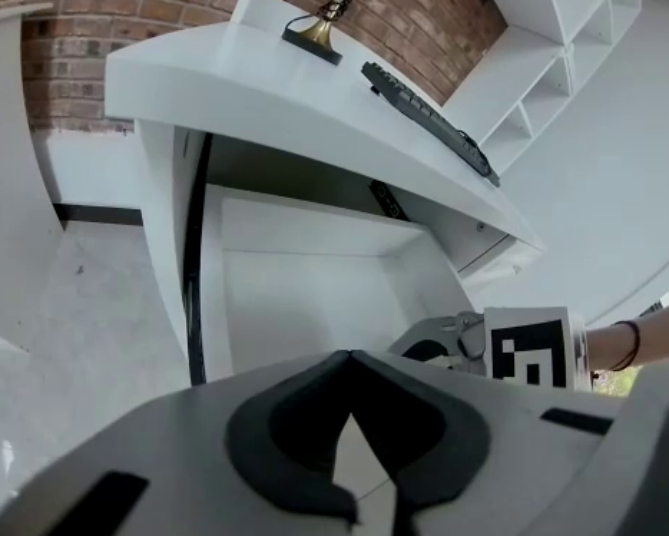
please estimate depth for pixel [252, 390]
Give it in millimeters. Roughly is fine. roughly 72mm
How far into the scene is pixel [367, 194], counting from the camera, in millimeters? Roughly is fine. roughly 444mm
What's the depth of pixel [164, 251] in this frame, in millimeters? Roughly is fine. roughly 99mm
